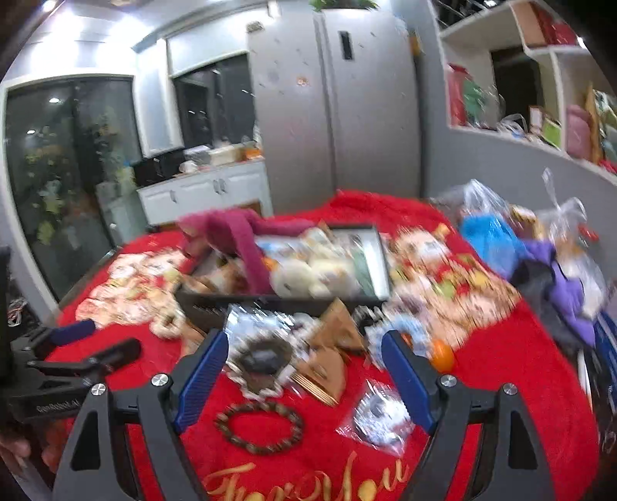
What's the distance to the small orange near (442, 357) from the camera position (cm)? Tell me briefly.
The camera is 19.2 cm from the small orange near (442, 357).
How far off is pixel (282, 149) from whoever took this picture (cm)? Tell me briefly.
Around 119.4 cm.
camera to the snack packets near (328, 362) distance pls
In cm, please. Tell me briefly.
About 19.9 cm.
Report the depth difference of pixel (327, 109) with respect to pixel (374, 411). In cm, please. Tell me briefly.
It's 87.2 cm farther away.
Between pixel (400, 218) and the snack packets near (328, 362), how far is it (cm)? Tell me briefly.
About 40.7 cm apart.
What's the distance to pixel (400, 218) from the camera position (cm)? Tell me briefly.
Close to 49.9 cm.
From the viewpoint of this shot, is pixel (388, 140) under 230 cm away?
Yes
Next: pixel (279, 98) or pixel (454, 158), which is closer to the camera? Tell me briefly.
That would be pixel (454, 158).
